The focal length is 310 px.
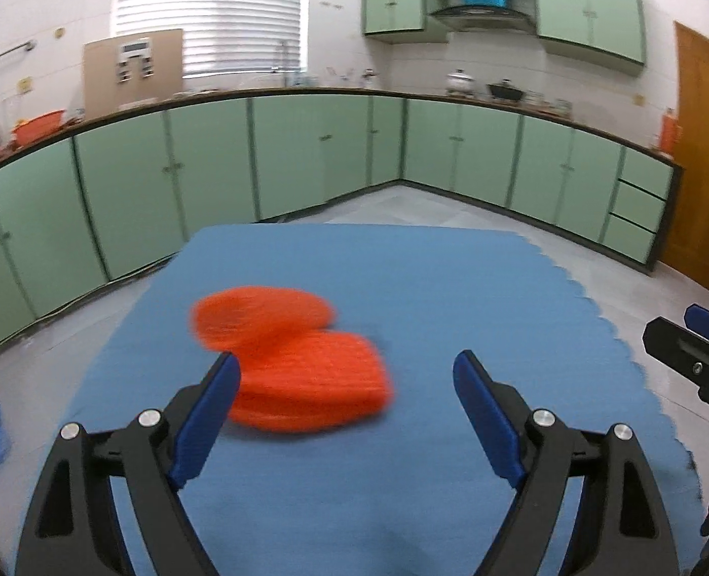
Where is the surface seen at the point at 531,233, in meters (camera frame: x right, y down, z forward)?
(1.128, -0.334, 1.734)

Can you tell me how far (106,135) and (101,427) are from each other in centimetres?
124.3

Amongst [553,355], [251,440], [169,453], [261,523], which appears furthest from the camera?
[553,355]

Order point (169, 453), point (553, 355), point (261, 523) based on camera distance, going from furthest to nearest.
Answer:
point (553, 355), point (261, 523), point (169, 453)

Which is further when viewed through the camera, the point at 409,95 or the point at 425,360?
the point at 409,95

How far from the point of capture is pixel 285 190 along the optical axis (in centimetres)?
165.8

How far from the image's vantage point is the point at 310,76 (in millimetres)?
1945

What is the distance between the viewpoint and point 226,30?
132.6 cm

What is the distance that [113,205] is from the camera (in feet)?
3.222

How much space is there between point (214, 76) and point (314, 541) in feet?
6.950

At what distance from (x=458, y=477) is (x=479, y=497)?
20 millimetres

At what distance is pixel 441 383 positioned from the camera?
22.7 cm

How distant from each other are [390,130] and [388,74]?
98.7cm

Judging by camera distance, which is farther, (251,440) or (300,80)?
(300,80)

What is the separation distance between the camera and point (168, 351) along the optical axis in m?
0.244

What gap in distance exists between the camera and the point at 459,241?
43.6 centimetres

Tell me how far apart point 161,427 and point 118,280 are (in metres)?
1.465

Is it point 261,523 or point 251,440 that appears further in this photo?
point 251,440

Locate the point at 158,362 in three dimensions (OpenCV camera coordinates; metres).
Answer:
(-0.172, 0.068, 0.232)

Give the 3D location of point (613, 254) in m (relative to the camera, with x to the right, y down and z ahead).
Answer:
(1.684, -0.196, 1.499)

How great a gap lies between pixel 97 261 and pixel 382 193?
6.225 ft

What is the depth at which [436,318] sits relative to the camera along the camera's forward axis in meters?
0.291

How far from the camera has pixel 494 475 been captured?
0.158 metres
